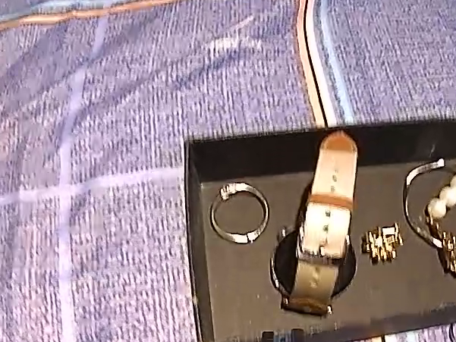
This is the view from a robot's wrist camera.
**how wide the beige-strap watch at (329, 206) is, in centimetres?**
1.7 centimetres

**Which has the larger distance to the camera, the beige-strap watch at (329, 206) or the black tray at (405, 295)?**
the black tray

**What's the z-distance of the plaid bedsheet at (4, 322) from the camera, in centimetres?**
20.0 centimetres

